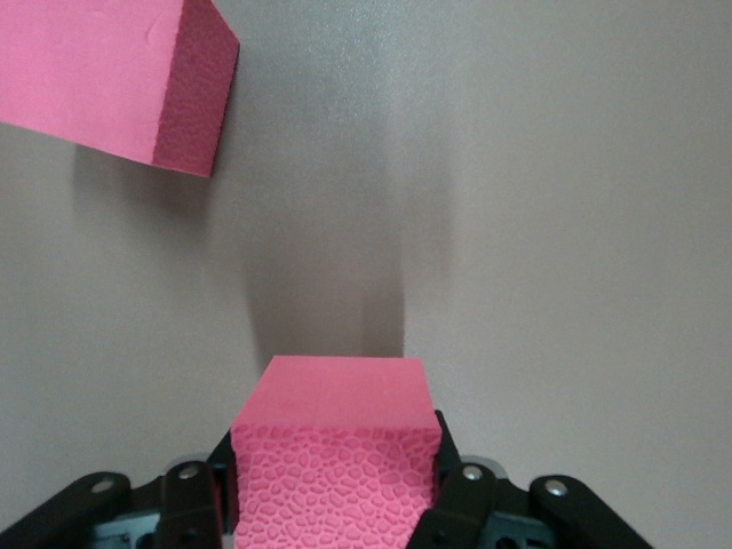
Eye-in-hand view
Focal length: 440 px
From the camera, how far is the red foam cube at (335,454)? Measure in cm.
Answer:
Approx. 12.3 cm
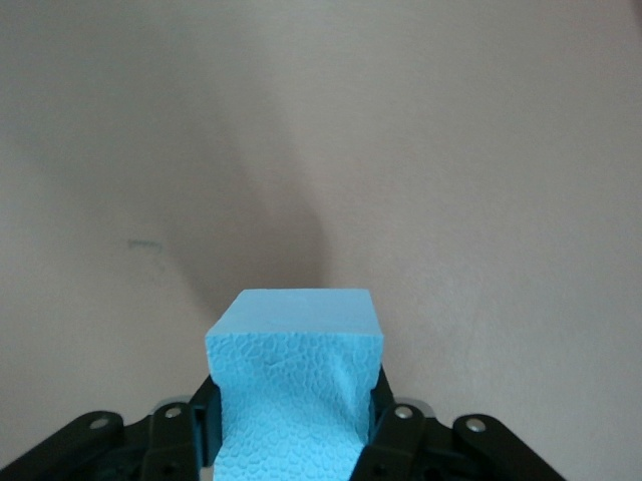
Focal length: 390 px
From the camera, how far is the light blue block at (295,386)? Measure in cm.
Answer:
Approx. 12.9 cm
